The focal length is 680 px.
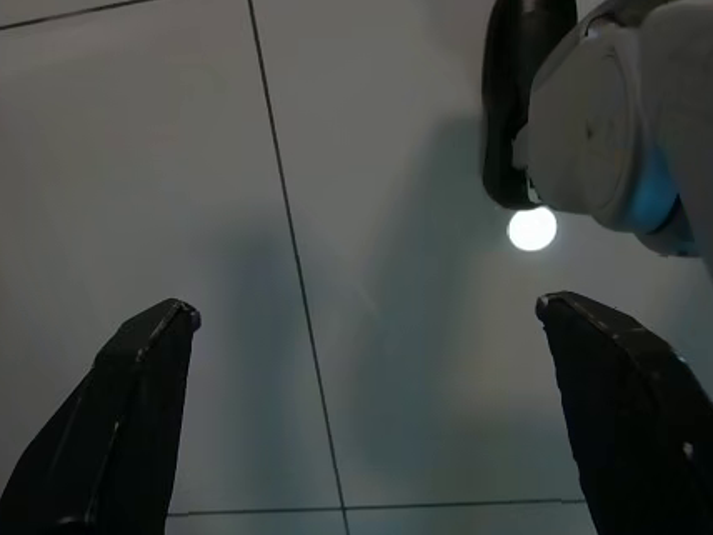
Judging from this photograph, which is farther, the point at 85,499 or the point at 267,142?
the point at 267,142

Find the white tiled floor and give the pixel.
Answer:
(97, 79)

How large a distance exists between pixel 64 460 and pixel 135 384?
13 millimetres

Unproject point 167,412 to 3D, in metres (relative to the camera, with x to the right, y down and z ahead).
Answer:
(-0.027, 0.021, 0.096)

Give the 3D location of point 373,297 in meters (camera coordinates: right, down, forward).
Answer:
(0.016, 0.029, 0.682)

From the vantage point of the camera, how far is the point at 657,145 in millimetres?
209

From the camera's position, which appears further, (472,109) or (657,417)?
(472,109)

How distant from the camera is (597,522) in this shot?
0.318 ft

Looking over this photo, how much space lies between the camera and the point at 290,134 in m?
0.613

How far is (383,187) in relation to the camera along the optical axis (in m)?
0.630

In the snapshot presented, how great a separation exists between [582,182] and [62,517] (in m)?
0.236

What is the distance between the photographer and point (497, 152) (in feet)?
1.913

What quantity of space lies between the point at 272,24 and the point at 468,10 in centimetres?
16.6

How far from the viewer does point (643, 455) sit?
0.085m

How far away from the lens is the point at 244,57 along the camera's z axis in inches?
22.90

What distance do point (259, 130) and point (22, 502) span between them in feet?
1.857

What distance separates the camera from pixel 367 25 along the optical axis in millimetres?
570
